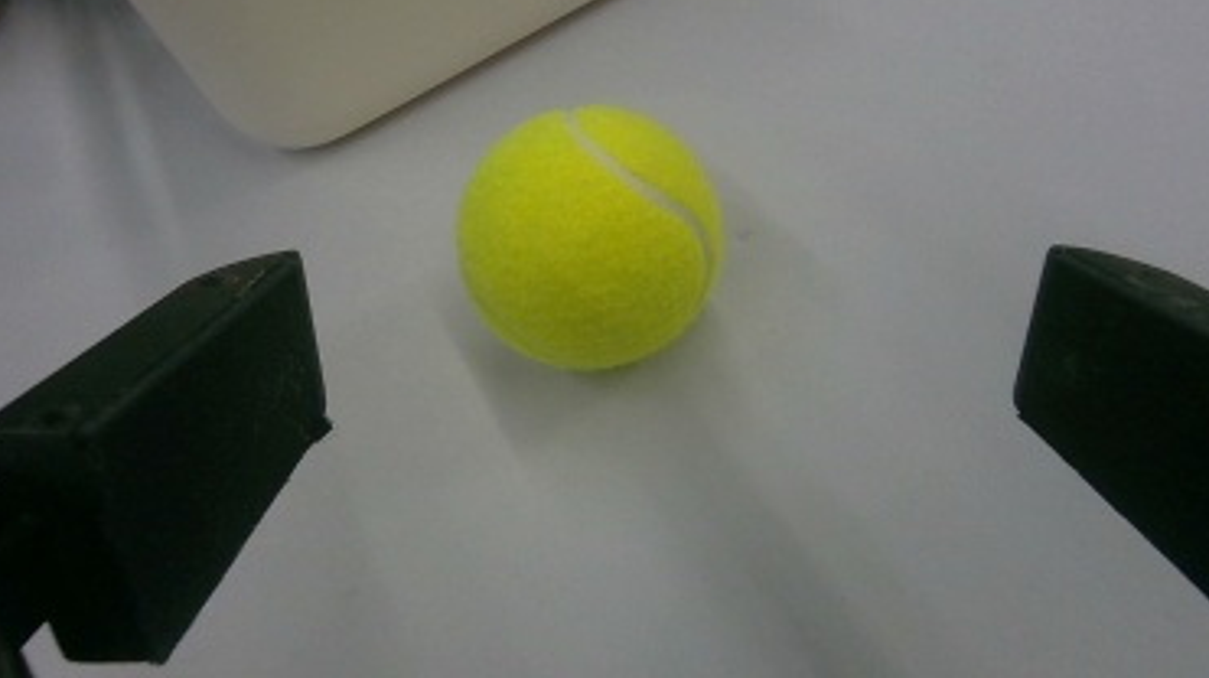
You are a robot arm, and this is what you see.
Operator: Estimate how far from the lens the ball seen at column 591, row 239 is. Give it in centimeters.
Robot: It's about 15.2 centimeters away.
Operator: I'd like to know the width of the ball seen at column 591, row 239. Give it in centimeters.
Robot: Around 6.3 centimeters, I'd say.
